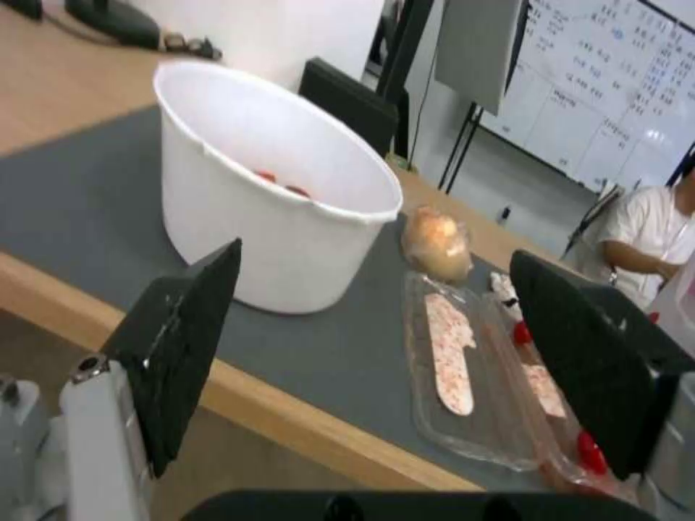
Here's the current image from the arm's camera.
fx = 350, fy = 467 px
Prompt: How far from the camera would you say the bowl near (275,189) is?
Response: 23 cm.

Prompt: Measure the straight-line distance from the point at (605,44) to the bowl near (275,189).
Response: 312 cm.

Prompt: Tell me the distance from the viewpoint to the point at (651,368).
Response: 7 cm.

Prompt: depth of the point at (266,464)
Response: 108 cm.

